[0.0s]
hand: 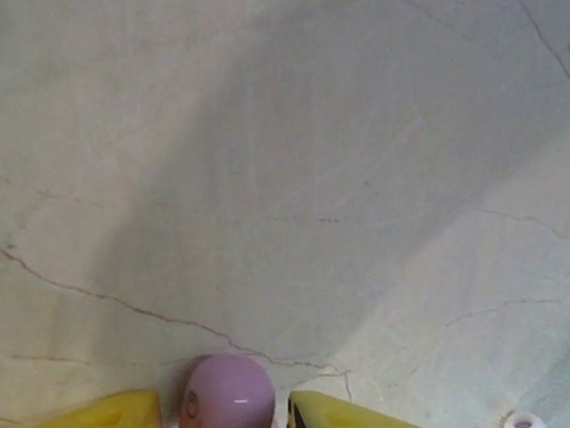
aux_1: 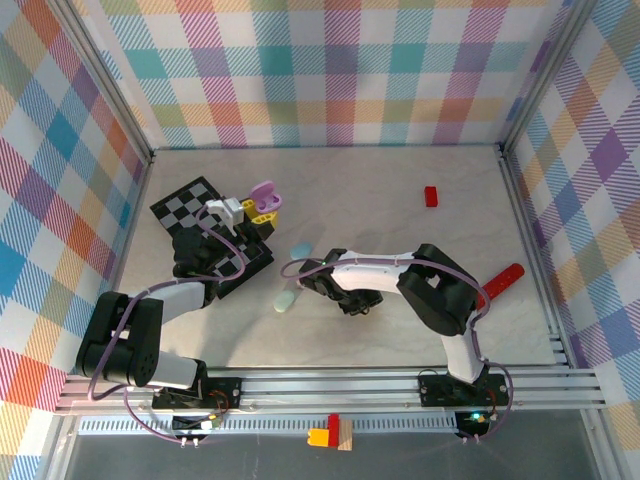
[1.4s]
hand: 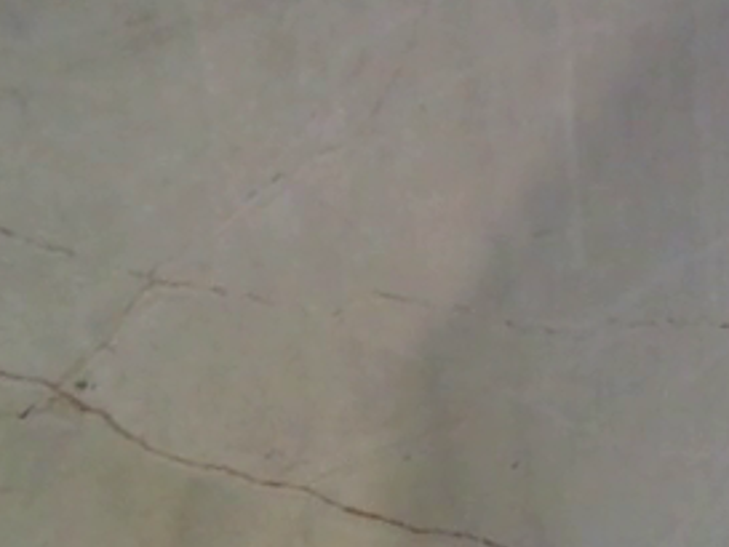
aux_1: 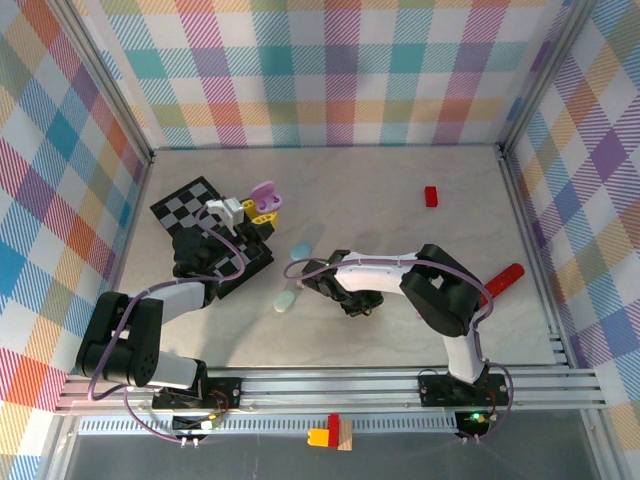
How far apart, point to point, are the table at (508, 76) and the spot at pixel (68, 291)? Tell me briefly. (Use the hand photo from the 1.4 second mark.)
About 0.033m, straight-line.
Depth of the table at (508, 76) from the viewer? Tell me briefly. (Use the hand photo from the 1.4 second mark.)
0.075m from the camera.
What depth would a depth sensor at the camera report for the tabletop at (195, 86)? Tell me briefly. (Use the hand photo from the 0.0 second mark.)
Depth: 0.075m.
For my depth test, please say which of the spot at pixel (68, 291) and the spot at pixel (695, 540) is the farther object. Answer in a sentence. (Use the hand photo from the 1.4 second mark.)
The spot at pixel (695, 540) is deeper.
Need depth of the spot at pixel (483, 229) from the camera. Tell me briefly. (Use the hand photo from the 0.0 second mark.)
Estimated at 0.130m.
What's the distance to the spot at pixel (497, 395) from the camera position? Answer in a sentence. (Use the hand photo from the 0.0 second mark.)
That's 0.165m.
